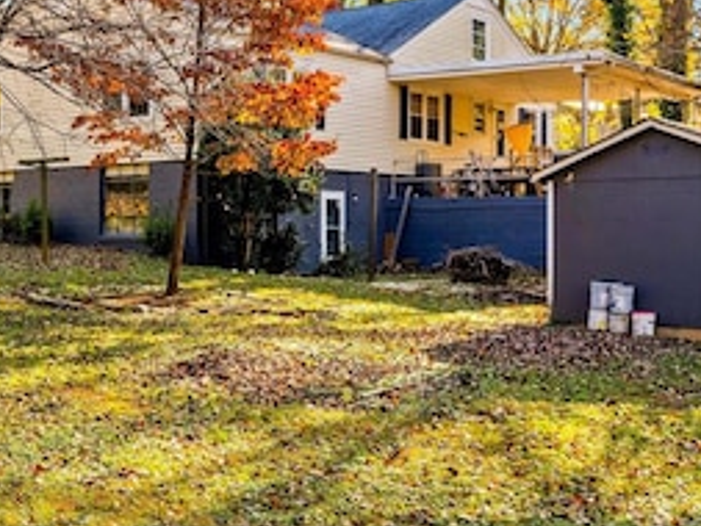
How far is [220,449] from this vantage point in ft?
24.5

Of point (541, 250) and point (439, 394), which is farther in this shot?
point (541, 250)

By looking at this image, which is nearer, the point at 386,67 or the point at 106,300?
the point at 106,300

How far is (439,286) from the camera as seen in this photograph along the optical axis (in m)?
18.9

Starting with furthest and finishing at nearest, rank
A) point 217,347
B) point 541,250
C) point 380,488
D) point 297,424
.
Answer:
1. point 541,250
2. point 217,347
3. point 297,424
4. point 380,488

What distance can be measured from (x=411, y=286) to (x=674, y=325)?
559 cm

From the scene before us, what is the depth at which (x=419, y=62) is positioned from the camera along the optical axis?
24.1 m

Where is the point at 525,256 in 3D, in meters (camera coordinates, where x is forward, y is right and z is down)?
(21.61, 3.27, -0.15)

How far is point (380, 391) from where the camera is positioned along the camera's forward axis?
9.62 m

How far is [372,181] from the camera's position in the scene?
22.6 meters

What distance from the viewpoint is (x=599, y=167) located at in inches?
570

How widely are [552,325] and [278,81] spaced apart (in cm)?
508

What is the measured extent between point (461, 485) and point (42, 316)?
6530 millimetres

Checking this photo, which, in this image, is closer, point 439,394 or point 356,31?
point 439,394

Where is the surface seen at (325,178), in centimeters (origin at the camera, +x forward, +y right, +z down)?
(2122, -53, -167)

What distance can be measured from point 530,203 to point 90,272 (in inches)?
361

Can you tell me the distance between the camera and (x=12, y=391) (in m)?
8.39

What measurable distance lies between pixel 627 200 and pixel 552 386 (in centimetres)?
461

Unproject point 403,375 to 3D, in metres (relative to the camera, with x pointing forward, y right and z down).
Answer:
(10.43, 0.47, 1.07)

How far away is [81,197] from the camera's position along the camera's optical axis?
68.5 ft

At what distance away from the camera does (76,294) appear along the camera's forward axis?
46.1 feet

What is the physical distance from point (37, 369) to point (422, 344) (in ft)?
15.5

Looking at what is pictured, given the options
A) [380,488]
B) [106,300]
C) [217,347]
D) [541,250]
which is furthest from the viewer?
[541,250]
